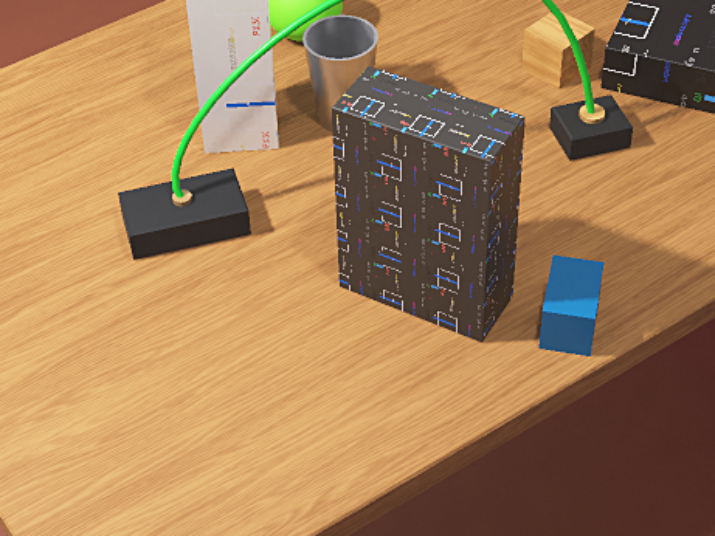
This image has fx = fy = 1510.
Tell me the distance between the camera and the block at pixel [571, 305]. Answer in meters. 1.26 m.
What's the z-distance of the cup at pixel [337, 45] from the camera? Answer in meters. 1.48 m.
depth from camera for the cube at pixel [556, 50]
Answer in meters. 1.50 m.
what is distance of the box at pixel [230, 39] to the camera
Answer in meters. 1.38 m.
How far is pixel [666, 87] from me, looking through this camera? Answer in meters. 1.50 m.
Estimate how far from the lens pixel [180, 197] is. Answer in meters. 1.37 m.
